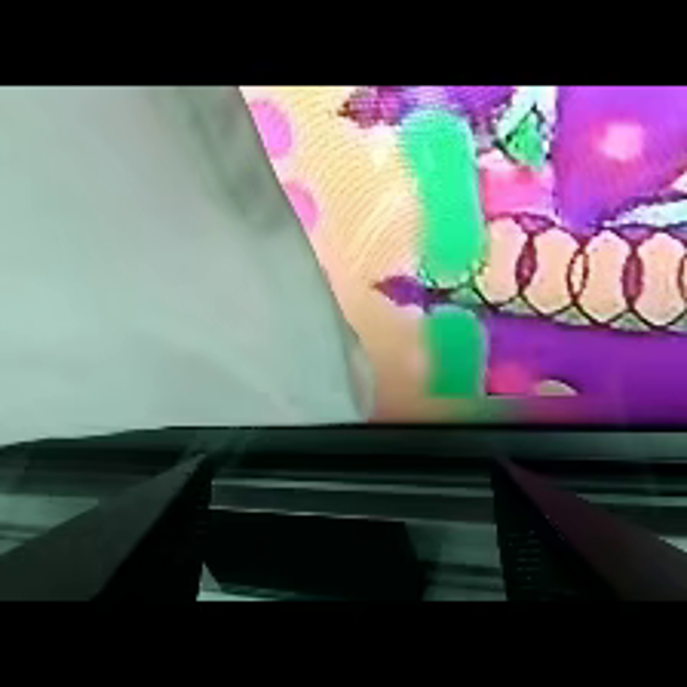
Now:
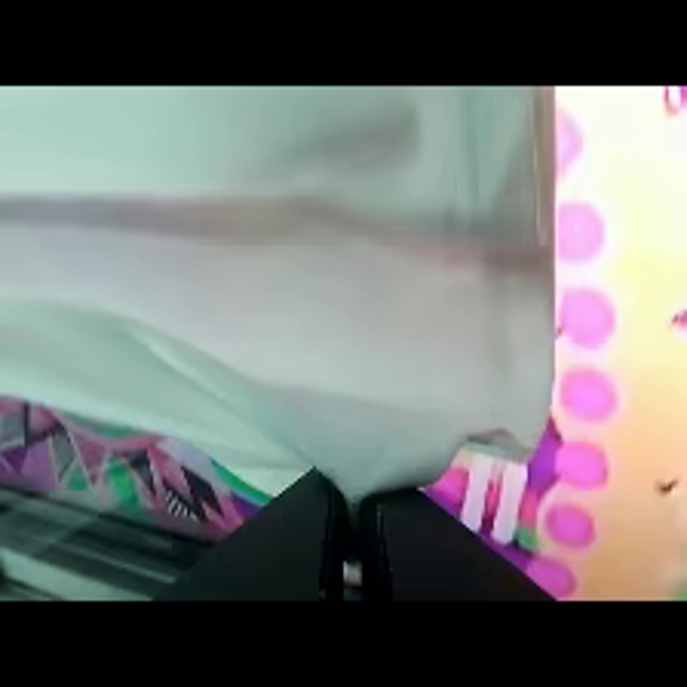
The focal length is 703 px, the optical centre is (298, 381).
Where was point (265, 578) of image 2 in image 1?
on the gripper
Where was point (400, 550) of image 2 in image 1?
on the gripper
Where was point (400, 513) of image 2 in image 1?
on the gripper
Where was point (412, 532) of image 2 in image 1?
on the gripper
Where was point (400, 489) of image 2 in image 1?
on the gripper
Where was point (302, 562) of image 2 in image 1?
on the gripper
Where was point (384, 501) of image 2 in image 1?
on the gripper
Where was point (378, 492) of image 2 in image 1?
on the gripper
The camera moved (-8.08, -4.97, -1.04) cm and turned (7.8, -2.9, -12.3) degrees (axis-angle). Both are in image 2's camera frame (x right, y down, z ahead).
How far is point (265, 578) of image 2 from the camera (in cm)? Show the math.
In image 1: it moves with the camera, so can't triangulate
Estimated depth ~ 10.3 cm
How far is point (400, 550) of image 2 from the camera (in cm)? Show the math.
In image 1: it moves with the camera, so can't triangulate
Estimated depth ~ 11.8 cm
